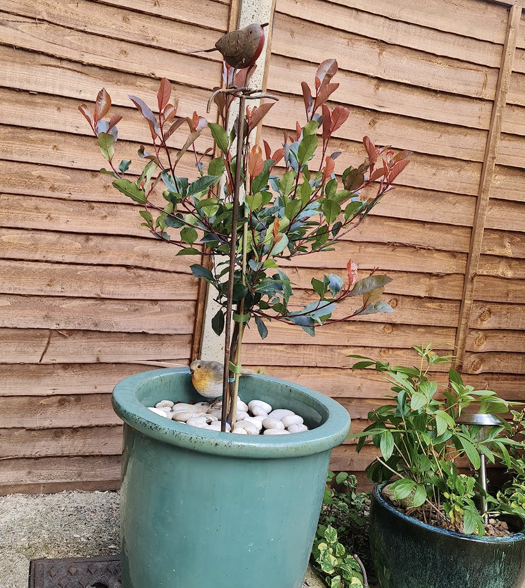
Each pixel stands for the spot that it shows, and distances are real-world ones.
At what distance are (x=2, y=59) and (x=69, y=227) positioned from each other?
2.09 feet

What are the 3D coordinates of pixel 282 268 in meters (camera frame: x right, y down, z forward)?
(0.09, -0.11, 2.47)

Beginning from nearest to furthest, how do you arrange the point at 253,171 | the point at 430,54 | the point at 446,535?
the point at 253,171, the point at 446,535, the point at 430,54

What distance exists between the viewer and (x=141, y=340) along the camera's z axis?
2346 mm

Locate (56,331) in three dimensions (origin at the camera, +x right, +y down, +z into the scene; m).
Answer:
(-0.83, 0.15, 2.22)

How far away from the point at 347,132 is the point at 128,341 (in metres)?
1.33

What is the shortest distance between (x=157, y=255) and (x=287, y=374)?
81cm

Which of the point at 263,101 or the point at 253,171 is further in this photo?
the point at 263,101

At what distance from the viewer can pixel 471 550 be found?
5.74 feet

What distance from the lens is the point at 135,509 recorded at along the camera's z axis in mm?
1410

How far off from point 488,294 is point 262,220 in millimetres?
1768

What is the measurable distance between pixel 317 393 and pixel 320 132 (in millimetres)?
1200

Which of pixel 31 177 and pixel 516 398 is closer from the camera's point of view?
pixel 31 177

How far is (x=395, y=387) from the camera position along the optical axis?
6.83ft

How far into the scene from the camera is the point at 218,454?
127 cm

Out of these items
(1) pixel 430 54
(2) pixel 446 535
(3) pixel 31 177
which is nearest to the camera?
(2) pixel 446 535

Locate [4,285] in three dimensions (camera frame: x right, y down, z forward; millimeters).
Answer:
(-985, -33, 2119)

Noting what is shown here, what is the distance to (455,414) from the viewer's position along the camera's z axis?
205cm

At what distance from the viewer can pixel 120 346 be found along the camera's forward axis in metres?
2.32

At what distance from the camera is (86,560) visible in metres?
1.88

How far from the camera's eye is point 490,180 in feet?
9.04

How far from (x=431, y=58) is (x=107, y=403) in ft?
7.05

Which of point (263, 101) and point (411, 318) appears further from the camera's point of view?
point (411, 318)
